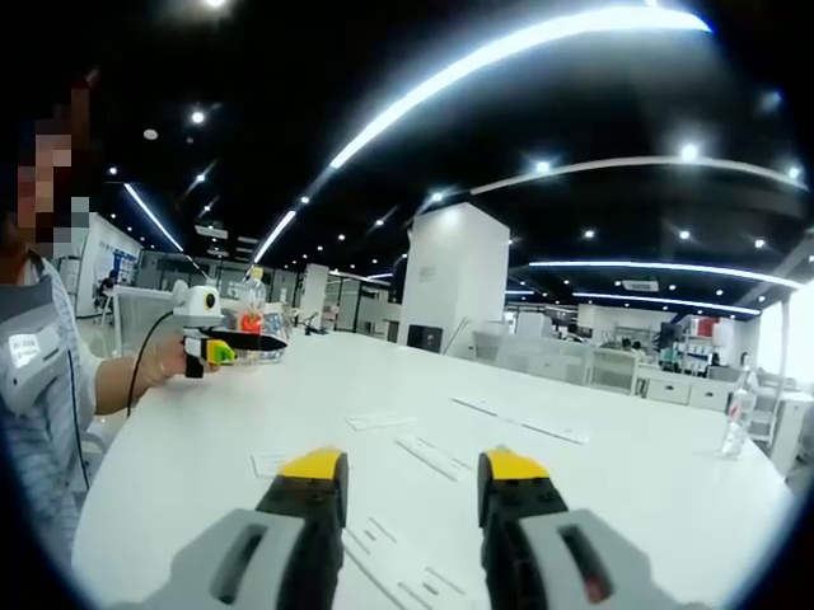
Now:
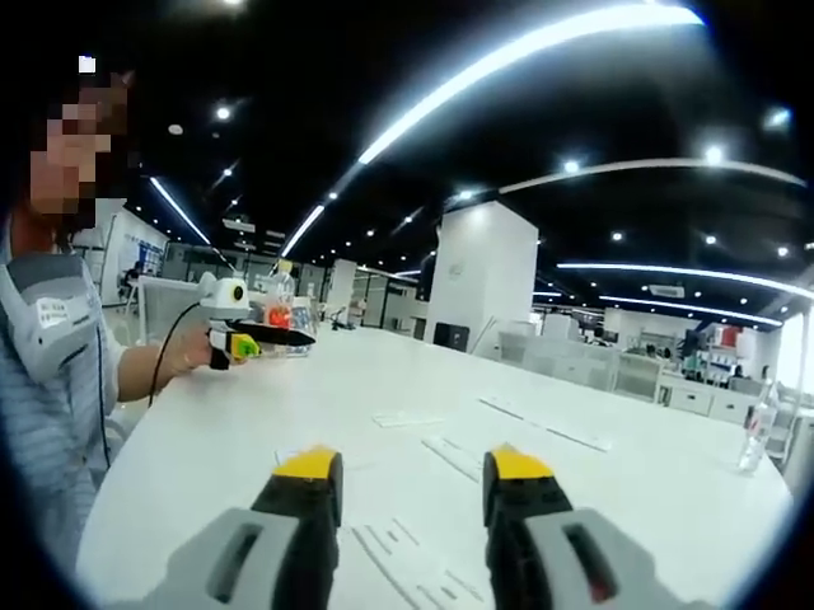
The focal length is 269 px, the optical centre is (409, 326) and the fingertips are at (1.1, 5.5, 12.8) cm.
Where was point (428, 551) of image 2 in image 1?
[407, 548]
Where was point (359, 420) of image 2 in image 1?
[333, 423]
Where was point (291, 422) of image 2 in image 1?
[267, 427]
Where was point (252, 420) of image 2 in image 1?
[228, 426]
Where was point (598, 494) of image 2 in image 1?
[579, 487]
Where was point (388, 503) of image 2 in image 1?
[365, 503]
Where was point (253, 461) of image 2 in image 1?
[231, 468]
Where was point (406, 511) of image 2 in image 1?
[383, 510]
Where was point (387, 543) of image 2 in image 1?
[364, 542]
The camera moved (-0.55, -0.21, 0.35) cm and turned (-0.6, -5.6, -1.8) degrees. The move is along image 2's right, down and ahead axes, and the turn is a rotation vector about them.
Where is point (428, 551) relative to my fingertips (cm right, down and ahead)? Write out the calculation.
Match in image 1: (407, 548)
Lens distortion: too large to triangulate
Depth by eye ≈ 13.6 cm
Right of the camera ≈ 1.3 cm
Down from the camera ≈ 15.5 cm
Offset = (right, down, depth) − fingertips = (1.3, 15.5, 13.6) − (1.1, 5.5, 12.8) = (0.2, 10.0, 0.8) cm
Between the fingers? no
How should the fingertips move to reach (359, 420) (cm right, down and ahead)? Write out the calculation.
Match in image 1: (333, 423)
Lens distortion: small
Without the rotation = (333, 423) rotated by (0.6, 5.6, 1.8) degrees = (358, 416)
Disparity in y = 416 − 420 = -4 px, too small to triangulate
Depth by eye ≈ 35.6 cm
Right of the camera ≈ -7.1 cm
Down from the camera ≈ 13.2 cm
Offset = (right, down, depth) − fingertips = (-7.1, 13.2, 35.6) − (1.1, 5.5, 12.8) = (-8.2, 7.7, 22.8) cm
Between the fingers? no
